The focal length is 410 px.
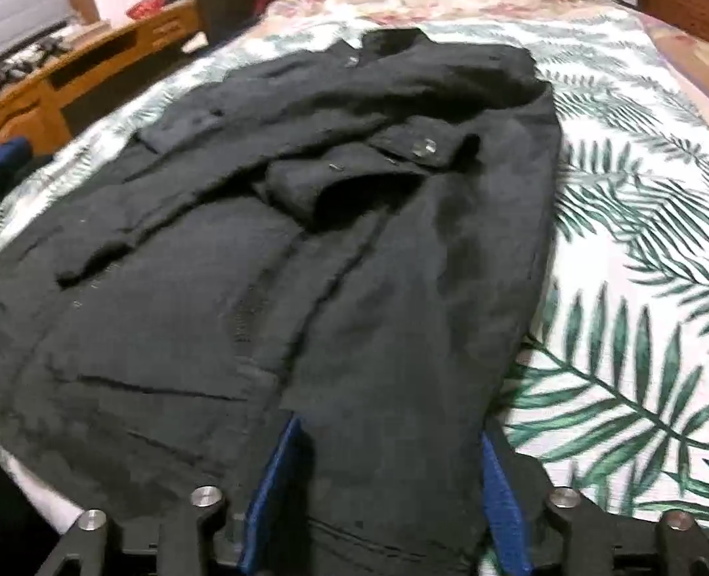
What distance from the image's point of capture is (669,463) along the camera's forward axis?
0.291 ft

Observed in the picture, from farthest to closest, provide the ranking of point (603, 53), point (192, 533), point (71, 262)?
1. point (603, 53)
2. point (71, 262)
3. point (192, 533)

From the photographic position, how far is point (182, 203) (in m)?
0.26

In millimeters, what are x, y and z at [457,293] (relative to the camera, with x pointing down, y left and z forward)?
(2, -39, 151)

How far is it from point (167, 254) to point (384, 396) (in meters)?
0.17

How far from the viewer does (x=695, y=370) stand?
0.11 metres

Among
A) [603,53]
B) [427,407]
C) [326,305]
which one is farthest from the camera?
[603,53]

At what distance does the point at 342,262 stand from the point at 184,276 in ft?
0.28

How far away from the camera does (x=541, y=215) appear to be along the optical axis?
0.18m

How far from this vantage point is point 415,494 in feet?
0.32

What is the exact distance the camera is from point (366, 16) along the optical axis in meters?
1.02

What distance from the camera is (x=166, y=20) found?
1436mm

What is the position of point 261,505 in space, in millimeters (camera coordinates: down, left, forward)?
(44, 20, 73)

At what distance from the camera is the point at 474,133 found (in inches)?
9.65

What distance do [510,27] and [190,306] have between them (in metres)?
0.78

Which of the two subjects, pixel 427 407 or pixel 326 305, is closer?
pixel 427 407

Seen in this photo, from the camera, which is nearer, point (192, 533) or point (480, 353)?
point (192, 533)

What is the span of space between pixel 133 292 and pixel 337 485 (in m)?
0.16

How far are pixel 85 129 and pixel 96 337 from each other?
1534 mm

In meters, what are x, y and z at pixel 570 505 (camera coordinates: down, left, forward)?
(0.044, -0.044, 0.065)

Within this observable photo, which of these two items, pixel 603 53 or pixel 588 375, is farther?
pixel 603 53

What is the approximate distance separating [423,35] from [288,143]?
16.83 inches

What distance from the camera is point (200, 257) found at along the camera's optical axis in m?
0.21
